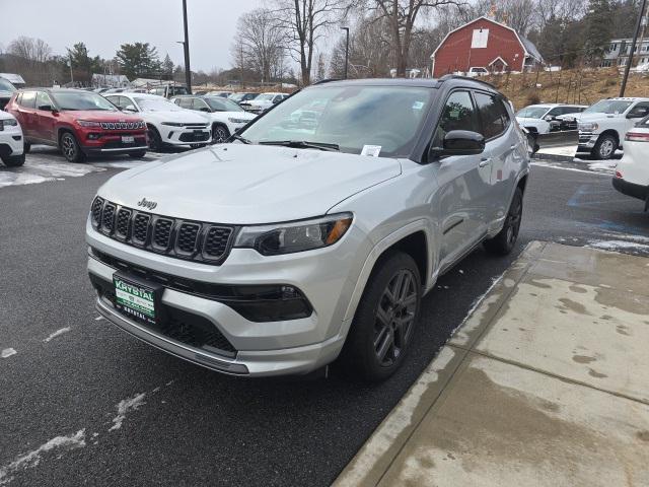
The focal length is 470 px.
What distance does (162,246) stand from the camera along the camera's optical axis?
7.33ft

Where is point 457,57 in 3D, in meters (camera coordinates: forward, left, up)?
(53.81, -15.26, 21.29)

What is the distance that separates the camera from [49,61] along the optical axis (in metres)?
75.8

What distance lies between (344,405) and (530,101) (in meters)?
30.3

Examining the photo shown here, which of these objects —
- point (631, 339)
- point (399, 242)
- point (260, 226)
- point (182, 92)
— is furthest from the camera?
point (182, 92)

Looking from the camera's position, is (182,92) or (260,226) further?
(182,92)

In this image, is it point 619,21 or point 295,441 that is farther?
point 619,21

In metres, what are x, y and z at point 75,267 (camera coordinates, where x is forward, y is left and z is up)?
(4.51, 2.39, -0.23)

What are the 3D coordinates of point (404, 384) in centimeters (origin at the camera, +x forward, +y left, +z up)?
(278, -47, -83)

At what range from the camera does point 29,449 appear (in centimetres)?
222

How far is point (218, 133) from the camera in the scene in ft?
46.1

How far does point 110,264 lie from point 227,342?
91 centimetres

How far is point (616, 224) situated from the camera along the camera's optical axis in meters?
6.79

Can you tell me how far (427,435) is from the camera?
232 cm

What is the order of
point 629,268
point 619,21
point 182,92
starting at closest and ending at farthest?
point 629,268 < point 182,92 < point 619,21

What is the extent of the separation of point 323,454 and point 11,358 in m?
2.11

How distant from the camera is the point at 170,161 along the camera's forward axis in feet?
9.95

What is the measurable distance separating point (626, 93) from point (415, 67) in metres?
32.4

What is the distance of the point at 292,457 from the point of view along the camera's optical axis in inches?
86.9

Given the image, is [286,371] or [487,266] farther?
[487,266]

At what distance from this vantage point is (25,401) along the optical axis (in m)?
2.56

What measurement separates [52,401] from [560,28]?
67280mm

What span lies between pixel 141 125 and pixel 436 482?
1084 cm
